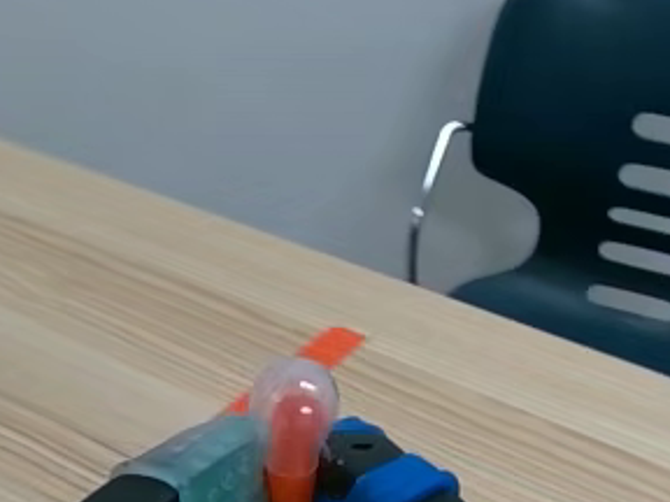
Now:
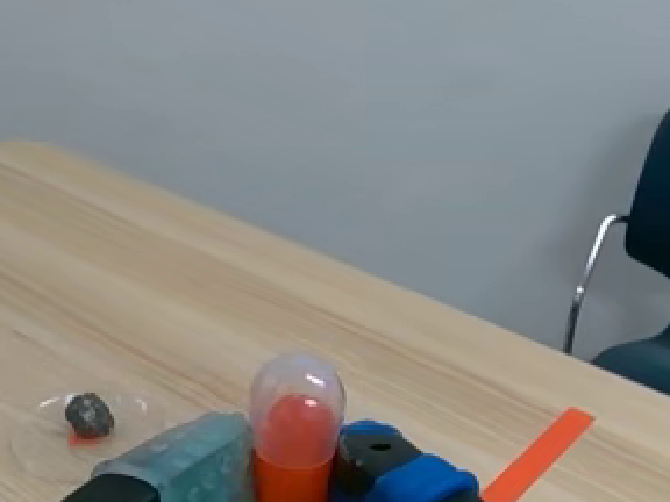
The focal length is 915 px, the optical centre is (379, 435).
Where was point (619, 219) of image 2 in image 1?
[463, 127]
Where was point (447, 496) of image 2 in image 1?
on the gripper
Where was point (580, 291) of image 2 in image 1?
[419, 213]
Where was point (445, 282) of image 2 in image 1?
[272, 214]
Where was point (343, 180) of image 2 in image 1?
[134, 92]
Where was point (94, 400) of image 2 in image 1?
out of view
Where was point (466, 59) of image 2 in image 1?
out of view
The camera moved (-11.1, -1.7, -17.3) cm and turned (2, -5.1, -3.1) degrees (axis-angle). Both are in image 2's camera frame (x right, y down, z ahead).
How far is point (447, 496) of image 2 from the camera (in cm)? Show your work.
Same point in image 1: it moves with the camera, so can't triangulate
Estimated depth ≈ 9.9 cm
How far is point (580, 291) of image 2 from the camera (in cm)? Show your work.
Same point in image 1: (419, 213)
Lens distortion: small
Without the rotation = (419, 213) rotated by (-2, 5.1, 3.1) degrees = (512, 250)
Parallax in x = 512 − 580 = -68 px
Pixels from centre = 512 − 379 = 133 px
Depth = (focal length × move right − pixels from centre × move ahead) ÷ parallax = (915 × (-11.1) − 133 × (-17.3)) ÷ (-68) = (-10156.5 − (-2300.9)) ÷ (-68) = -7855.6 ÷ (-68) = 115.5 cm
